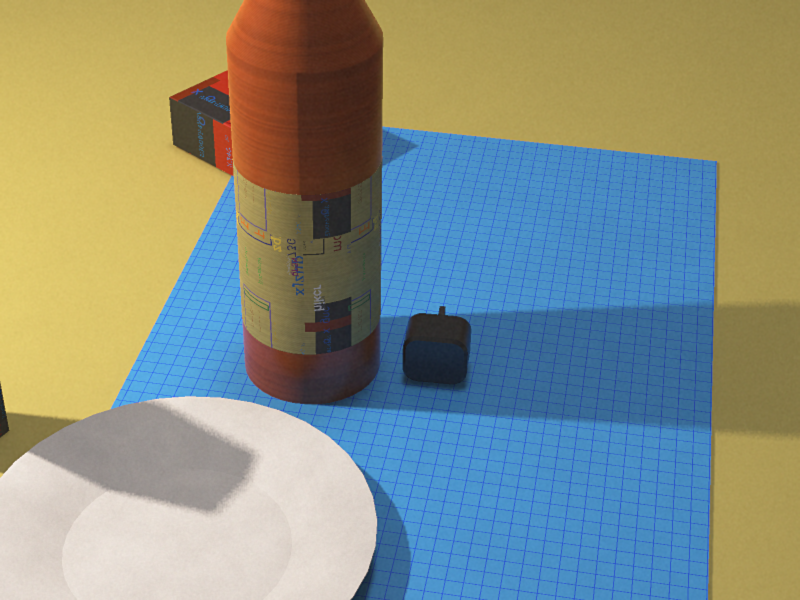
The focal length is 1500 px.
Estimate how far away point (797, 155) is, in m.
1.203
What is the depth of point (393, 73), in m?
1.305
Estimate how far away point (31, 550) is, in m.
0.824
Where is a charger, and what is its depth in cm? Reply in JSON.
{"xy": [436, 348], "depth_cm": 94.2}
